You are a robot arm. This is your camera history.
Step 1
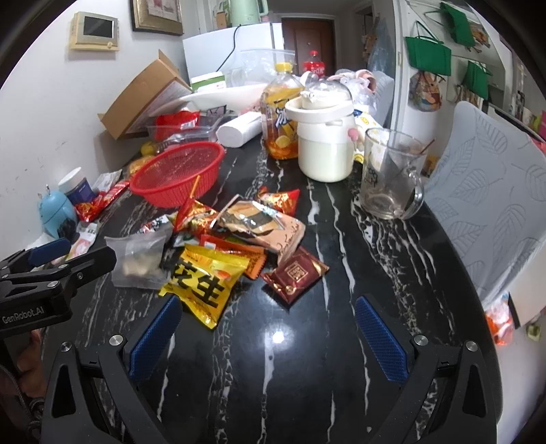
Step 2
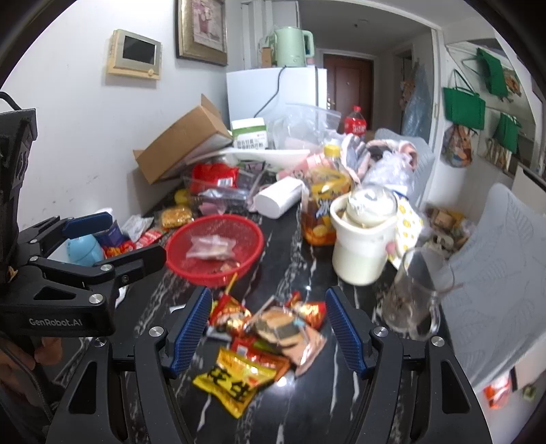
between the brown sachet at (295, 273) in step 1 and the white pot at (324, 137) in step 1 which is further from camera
Farther: the white pot
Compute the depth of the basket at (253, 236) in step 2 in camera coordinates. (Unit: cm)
Maybe 39.6 cm.
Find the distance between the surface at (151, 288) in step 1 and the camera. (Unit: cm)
I'd estimate 21.9 cm.
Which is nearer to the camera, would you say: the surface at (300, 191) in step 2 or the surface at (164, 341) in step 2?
The surface at (164, 341) in step 2 sits closer.
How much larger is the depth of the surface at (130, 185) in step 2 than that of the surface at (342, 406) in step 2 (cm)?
33.9 cm more distance.
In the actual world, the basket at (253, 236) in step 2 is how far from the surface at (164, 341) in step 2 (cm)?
I get 32.7 cm.
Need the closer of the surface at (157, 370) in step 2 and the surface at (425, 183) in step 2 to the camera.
The nearer one is the surface at (157, 370) in step 2.
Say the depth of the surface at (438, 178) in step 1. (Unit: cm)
About 44.8 cm.
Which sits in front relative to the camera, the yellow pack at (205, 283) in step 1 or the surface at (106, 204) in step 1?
The yellow pack at (205, 283) in step 1 is the nearer one.
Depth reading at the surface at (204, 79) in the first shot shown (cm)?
That's 59.2 cm.
